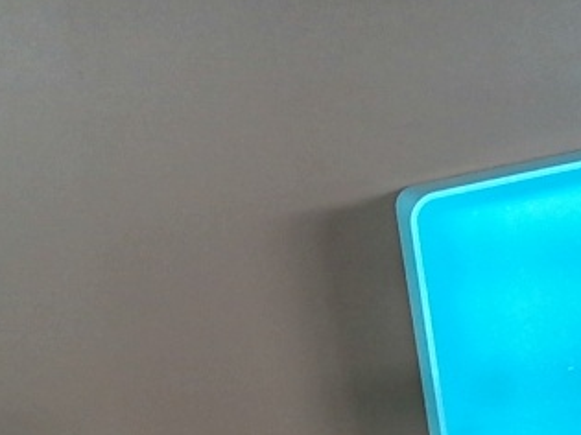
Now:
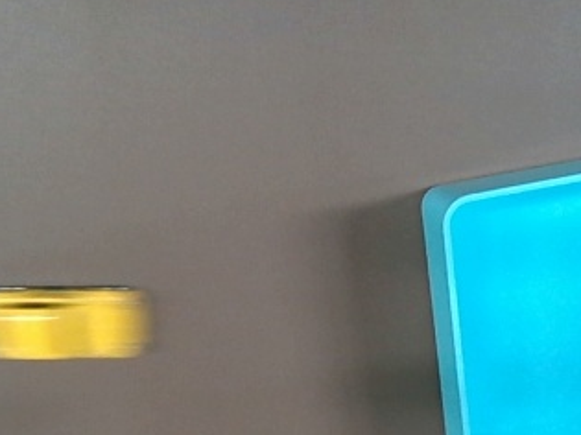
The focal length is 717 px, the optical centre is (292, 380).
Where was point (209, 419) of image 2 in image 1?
[196, 421]
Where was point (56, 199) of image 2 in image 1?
[41, 210]
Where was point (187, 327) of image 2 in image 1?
[172, 331]
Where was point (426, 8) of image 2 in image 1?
[393, 15]
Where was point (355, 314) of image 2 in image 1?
[335, 314]
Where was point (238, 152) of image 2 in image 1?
[216, 159]
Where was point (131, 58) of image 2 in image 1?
[110, 71]
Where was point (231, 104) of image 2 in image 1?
[207, 113]
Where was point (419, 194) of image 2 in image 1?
[393, 195]
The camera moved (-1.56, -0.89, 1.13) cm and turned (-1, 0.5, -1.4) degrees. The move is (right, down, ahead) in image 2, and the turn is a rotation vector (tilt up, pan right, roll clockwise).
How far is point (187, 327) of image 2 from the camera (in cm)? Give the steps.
In image 1: (172, 331)
Lens distortion: small
Corrected for the turn = (172, 331) rotated by (1, -0.5, 1.4) degrees = (167, 315)
Parallax in x = 167 - 187 = -20 px
Pixels from centre = 167 - 292 = -125 px
Depth = (focal length * move right - pixels from centre * move ahead) / parallax = (717 * (-1.56) - (-125) * 1.13) / (-20) = (-1118.52 - (-141.25)) / (-20) = -977.27 / (-20) = 48.9 cm
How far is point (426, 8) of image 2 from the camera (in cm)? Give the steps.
In image 1: (393, 15)
Lens distortion: small
Corrected for the turn = (393, 15) rotated by (1, -0.5, 1.4) degrees = (397, 2)
Parallax in x = 397 - 426 = -29 px
Pixels from centre = 397 - 292 = 105 px
Depth = (focal length * move right - pixels from centre * move ahead) / parallax = (717 * (-1.56) - 105 * 1.13) / (-29) = (-1118.52 - 118.65) / (-29) = -1237.17 / (-29) = 42.7 cm
